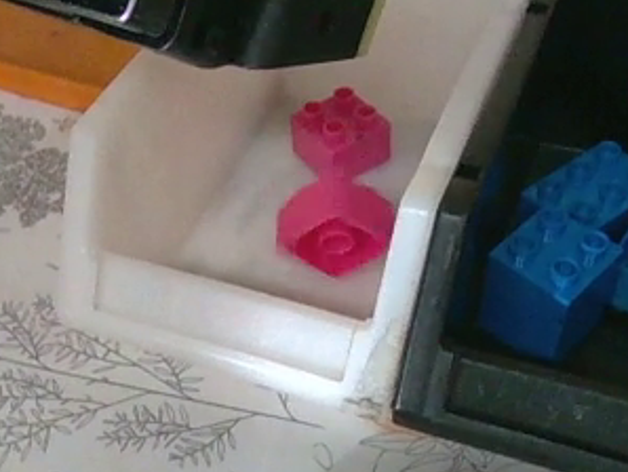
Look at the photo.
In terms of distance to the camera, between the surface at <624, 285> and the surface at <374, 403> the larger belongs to the surface at <624, 285>.
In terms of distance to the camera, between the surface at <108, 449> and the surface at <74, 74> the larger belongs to the surface at <74, 74>.
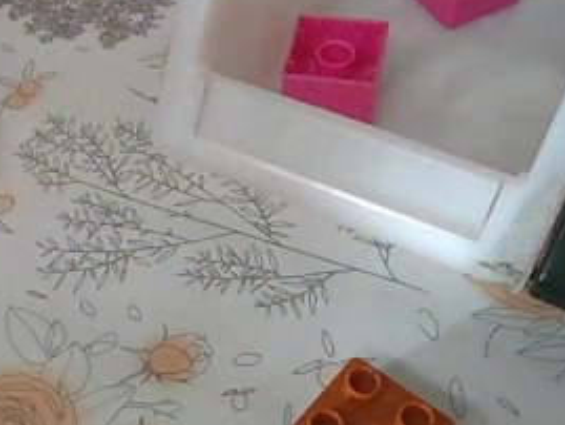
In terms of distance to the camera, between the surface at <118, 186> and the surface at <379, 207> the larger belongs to the surface at <118, 186>.
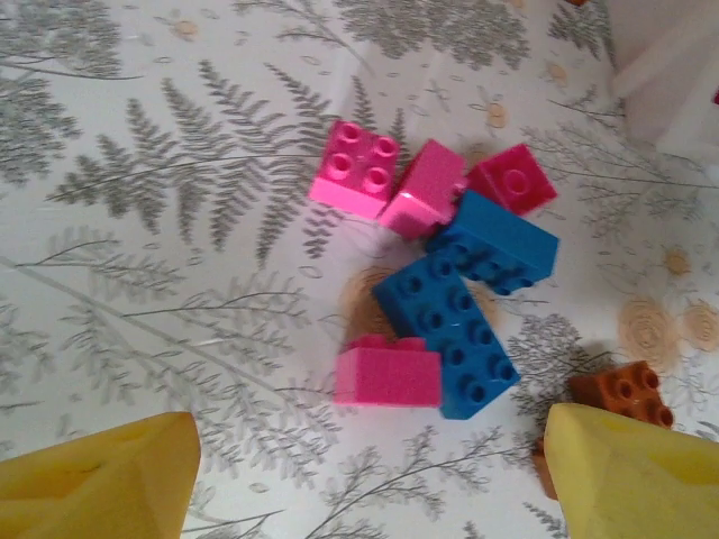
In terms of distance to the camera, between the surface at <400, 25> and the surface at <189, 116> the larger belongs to the surface at <400, 25>.
